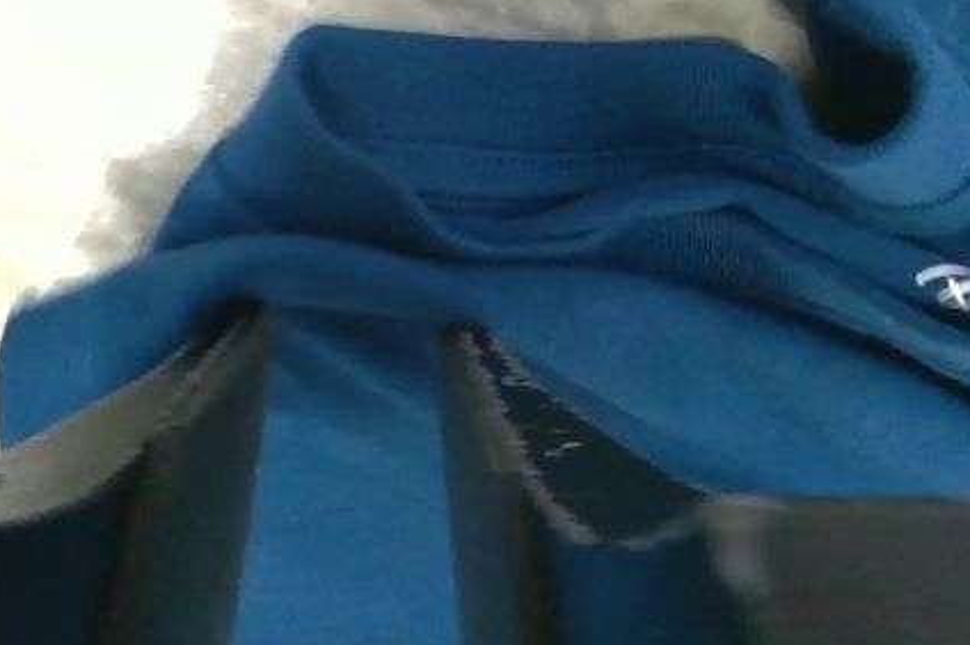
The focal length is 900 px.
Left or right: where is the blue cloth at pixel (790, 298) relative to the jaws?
right
